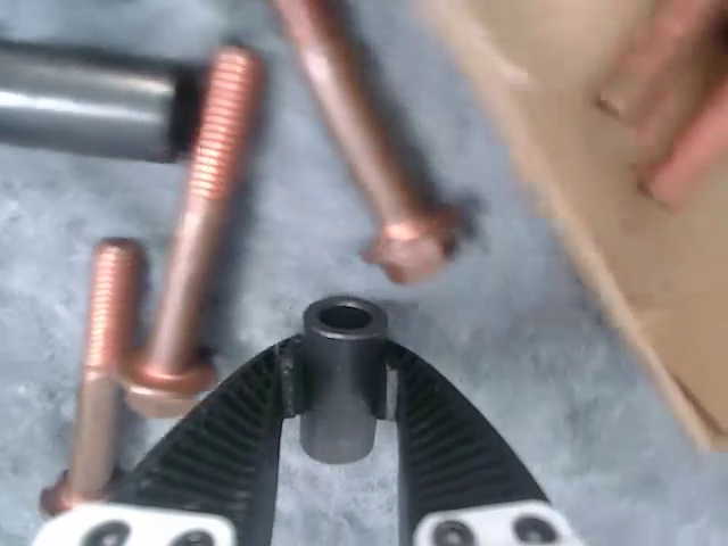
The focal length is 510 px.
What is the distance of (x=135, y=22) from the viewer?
0.310 feet

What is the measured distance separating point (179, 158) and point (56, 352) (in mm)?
57

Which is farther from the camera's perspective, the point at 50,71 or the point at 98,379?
the point at 98,379

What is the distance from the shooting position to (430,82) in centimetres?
10.1

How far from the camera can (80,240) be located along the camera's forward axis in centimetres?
10.9

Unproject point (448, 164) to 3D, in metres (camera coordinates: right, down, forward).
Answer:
(0.016, -0.023, 0.107)

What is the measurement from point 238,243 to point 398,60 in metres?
0.05

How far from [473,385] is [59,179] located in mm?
104

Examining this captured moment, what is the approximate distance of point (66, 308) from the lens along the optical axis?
115 mm

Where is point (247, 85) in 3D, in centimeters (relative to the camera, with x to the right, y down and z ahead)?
(-2.4, -3.5, 9.6)

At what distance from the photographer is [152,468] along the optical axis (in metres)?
0.08

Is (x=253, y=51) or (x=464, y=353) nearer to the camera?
(x=253, y=51)

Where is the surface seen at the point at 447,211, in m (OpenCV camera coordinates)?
(0.015, -0.013, 0.105)

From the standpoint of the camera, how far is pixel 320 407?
0.374 feet

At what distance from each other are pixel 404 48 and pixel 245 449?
3.16 inches

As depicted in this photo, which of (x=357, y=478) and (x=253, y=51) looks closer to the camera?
(x=253, y=51)

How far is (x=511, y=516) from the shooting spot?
0.248 ft

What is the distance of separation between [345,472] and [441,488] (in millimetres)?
60

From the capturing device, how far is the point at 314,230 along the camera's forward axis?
113mm

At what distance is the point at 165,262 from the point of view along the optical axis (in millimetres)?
112
